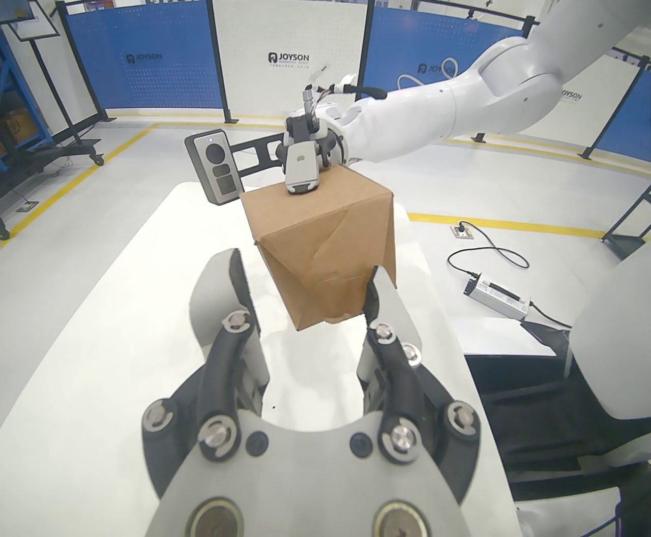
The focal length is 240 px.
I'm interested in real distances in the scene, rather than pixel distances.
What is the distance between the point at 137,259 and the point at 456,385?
0.564 meters

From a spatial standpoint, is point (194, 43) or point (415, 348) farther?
point (194, 43)

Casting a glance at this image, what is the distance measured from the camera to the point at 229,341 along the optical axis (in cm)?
8.2

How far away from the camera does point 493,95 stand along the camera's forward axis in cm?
30.0

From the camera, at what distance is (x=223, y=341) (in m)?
0.082

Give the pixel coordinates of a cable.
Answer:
(473, 274)

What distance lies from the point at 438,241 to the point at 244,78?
2.486m

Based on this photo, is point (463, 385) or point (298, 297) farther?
point (463, 385)

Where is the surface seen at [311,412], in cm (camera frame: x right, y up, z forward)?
(0.0, -17.0, 29.3)

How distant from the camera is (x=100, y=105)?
2.622 metres

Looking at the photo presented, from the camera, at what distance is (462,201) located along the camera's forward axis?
1.817m

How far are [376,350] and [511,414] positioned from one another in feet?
2.460

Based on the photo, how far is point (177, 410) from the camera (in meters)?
0.067

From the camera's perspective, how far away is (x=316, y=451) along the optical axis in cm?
5.5

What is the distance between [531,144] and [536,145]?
6.7 centimetres

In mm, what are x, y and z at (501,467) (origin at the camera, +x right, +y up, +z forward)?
(225, -230, 264)

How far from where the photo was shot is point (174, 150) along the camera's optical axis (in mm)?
2180

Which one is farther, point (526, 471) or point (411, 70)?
point (411, 70)
